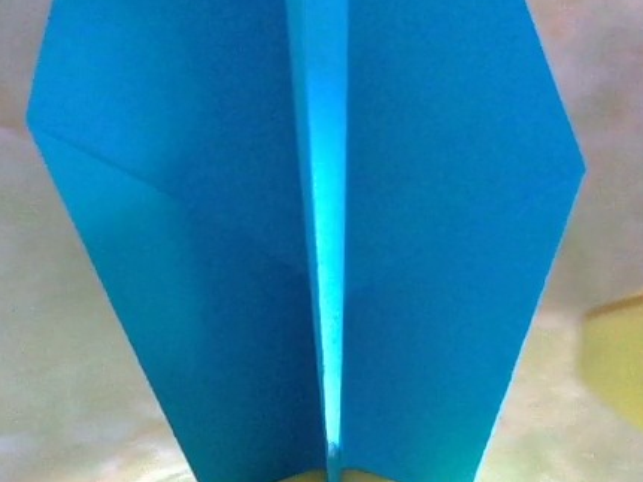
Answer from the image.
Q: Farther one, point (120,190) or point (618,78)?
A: Point (618,78).
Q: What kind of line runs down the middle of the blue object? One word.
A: Fold
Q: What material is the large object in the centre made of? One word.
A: Paper
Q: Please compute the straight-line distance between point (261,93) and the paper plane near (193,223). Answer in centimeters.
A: 1.9 centimeters.
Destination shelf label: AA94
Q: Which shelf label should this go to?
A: Shelf AA94
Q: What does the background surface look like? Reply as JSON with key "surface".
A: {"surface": "mottled beige and grey"}
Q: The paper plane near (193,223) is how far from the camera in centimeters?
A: 7.9 centimeters.
